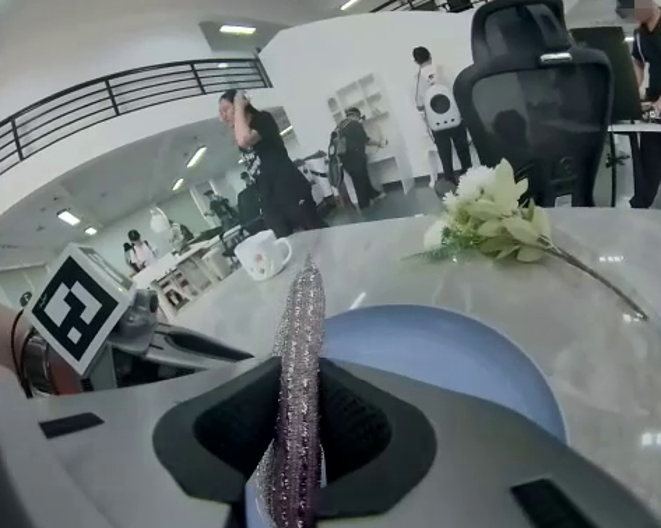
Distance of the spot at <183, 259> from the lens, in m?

~1.244m

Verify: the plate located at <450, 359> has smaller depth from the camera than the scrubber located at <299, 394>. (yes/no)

no

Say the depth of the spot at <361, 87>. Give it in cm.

~276.1cm

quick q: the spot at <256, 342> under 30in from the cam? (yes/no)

yes

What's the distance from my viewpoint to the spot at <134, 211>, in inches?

~107.8in

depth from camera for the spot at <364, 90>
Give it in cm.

~276.9cm

